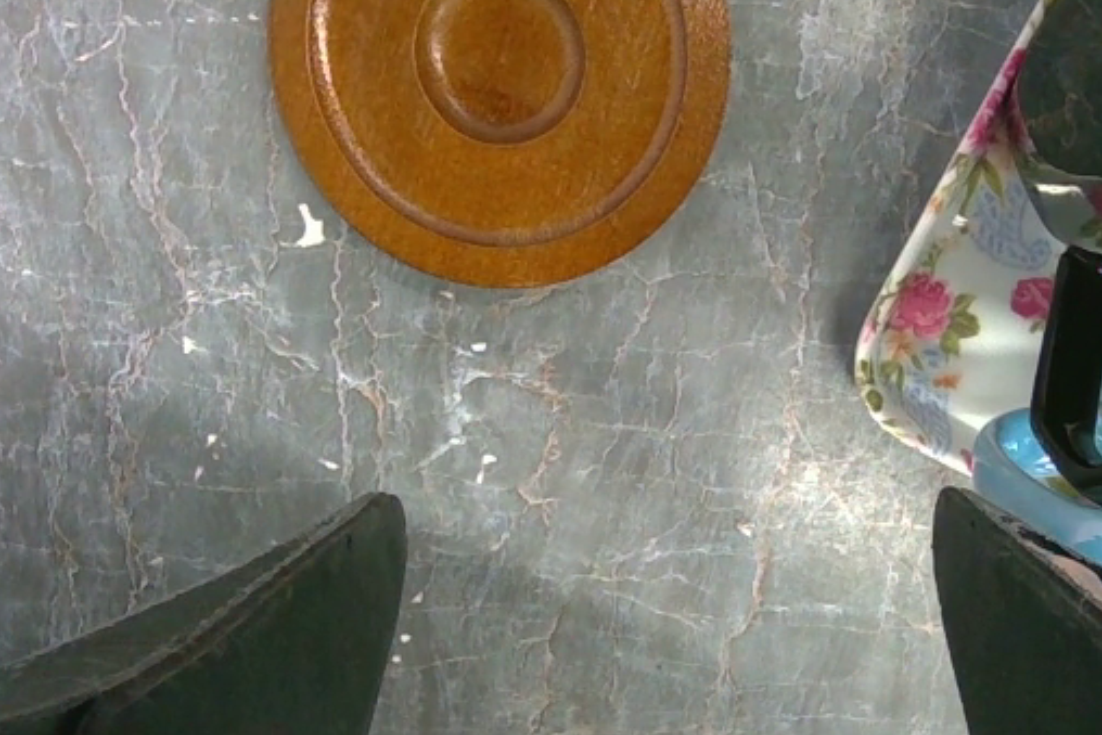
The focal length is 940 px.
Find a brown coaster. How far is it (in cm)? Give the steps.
Position in the image: (504, 24)
Edges: (274, 79), (727, 79)
Apparent size = 727 - 274 = 453 px
Actual size ~ 10.7 cm
Distance = focal length * actual size / apparent size = 940 * 10.7 / 453 = 22.2 cm
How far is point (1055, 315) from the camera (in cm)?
20.5
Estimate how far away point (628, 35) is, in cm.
22.3
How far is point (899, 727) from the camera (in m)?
0.284
